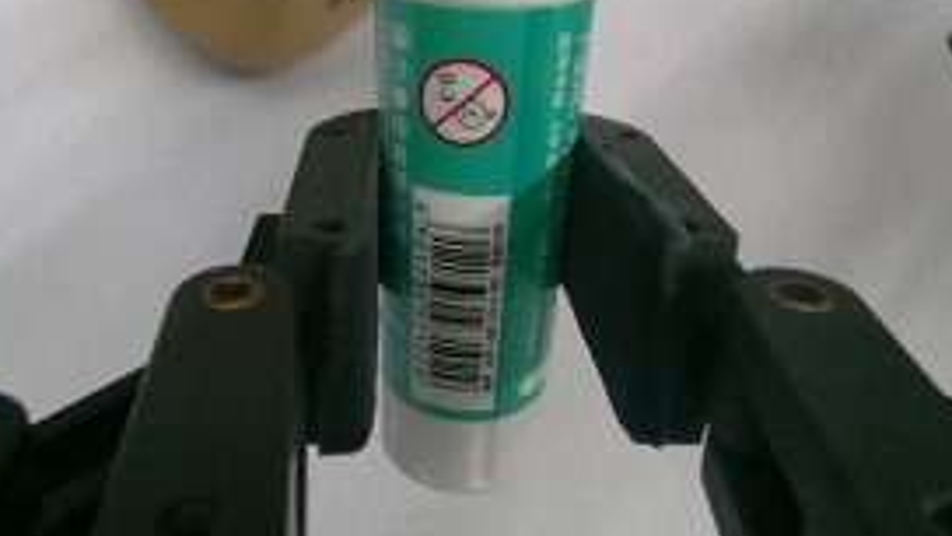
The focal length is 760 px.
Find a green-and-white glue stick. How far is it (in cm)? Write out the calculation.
Position in the image: (484, 152)
Endpoints: (383, 120), (579, 120)
Size in pixels = 579 - 383 = 196 px
Actual size ≈ 2.4 cm
Depth = focal length · actual size / size in pixels = 760 · 2.4 / 196 = 9.3 cm
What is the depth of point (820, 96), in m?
0.25
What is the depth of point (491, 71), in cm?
8.8
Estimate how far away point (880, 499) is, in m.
0.05
